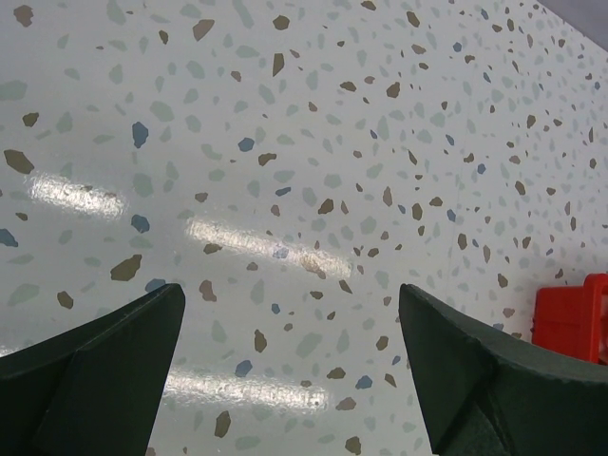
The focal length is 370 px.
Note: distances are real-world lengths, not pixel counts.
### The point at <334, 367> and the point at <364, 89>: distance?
I get 11.2 inches.

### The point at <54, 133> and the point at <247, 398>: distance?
I get 10.2 inches.

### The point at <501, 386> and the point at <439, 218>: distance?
I get 14.4 inches.

